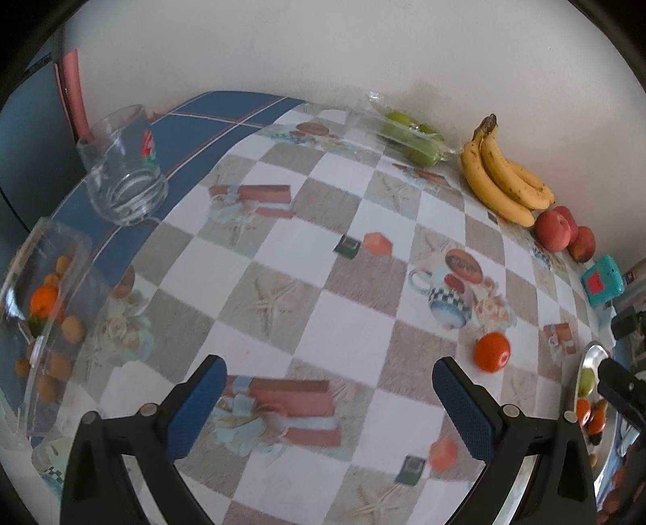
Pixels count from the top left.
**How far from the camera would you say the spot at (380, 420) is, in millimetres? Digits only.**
164

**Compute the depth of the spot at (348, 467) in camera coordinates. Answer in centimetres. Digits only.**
14.3

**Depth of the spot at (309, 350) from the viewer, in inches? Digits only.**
7.2

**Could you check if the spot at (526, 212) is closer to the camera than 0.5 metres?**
Yes

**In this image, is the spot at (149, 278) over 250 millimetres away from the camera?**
No

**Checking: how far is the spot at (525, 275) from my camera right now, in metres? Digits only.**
0.263

